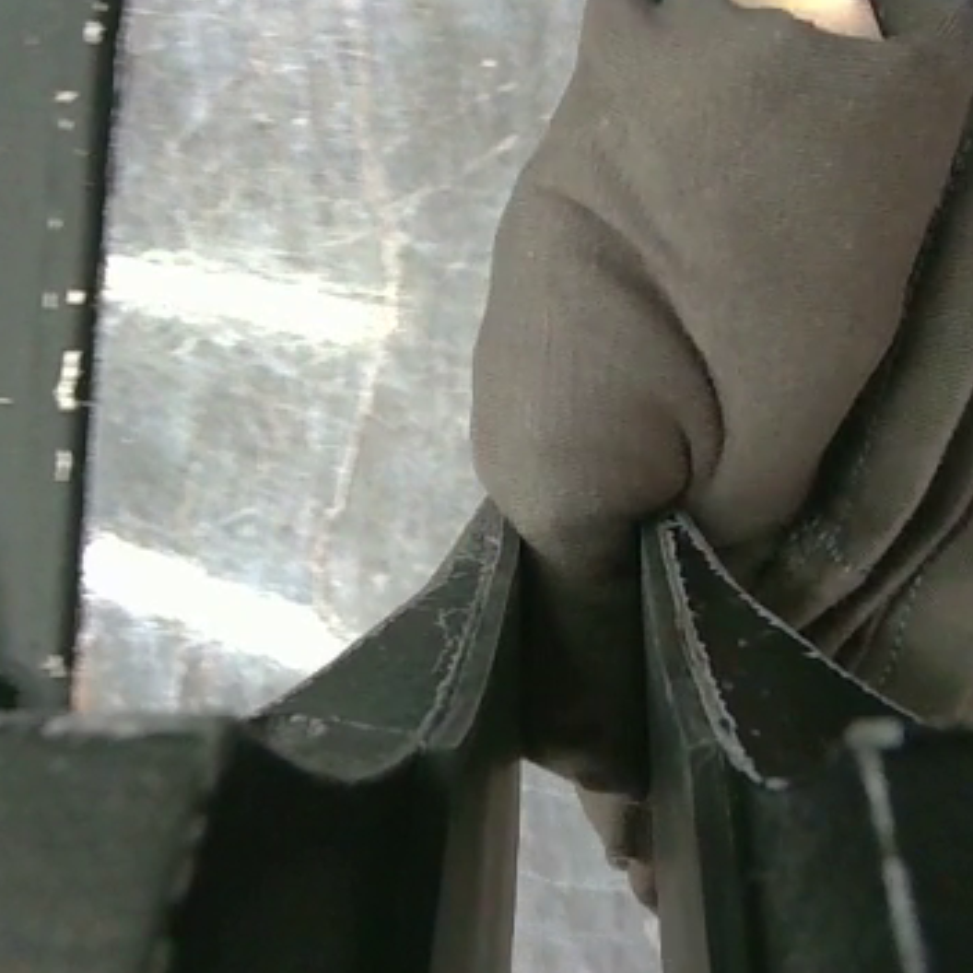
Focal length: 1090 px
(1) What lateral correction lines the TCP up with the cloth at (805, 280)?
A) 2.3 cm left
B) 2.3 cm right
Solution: B) 2.3 cm right
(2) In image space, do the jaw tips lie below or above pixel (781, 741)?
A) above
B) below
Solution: A) above
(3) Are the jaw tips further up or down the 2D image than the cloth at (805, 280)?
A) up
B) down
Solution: B) down
